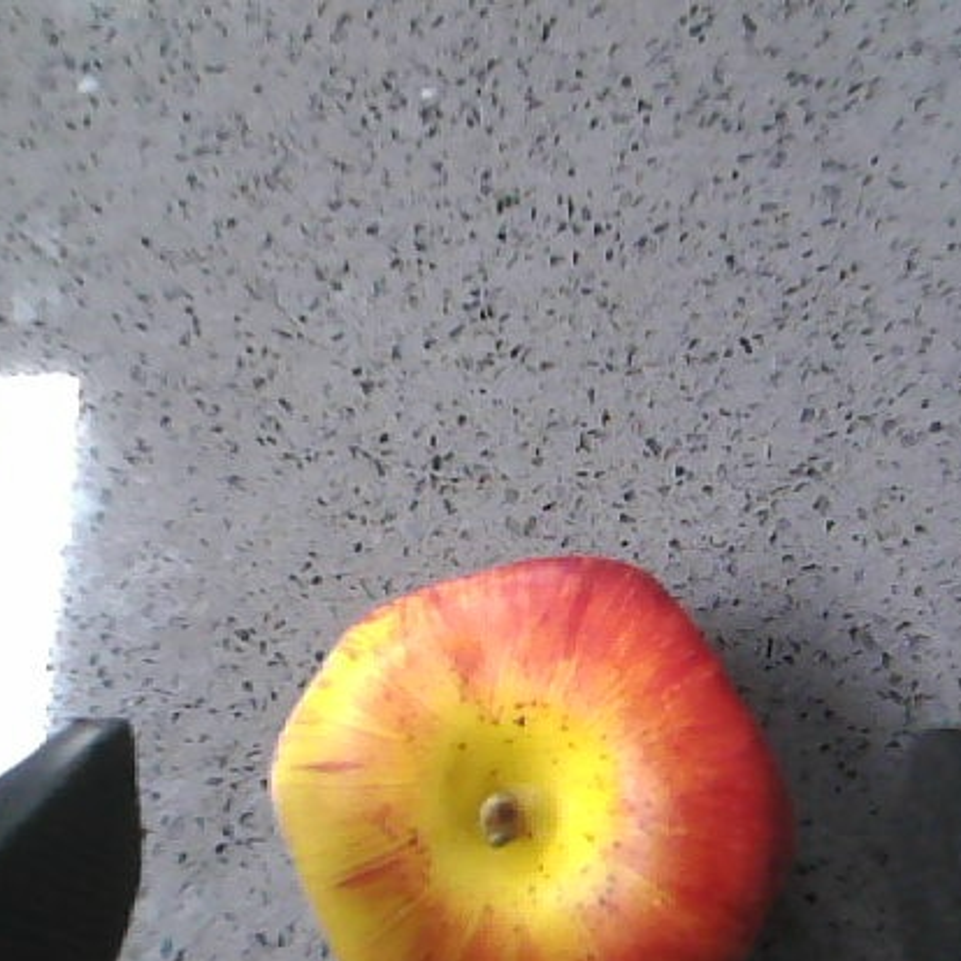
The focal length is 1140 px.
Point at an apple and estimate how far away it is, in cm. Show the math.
Location: (535, 801)
Edges: (313, 908), (750, 715)
Apparent size = sqrt((750 - 313)^2 + (908 - 715)^2) = 478 px
Real size ≈ 5.8 cm
Distance from the camera = focal length * real size / apparent size = 1140 * 5.8 / 478 = 13.8 cm
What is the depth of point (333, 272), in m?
0.226
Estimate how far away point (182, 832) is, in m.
0.206
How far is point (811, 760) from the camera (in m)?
0.201
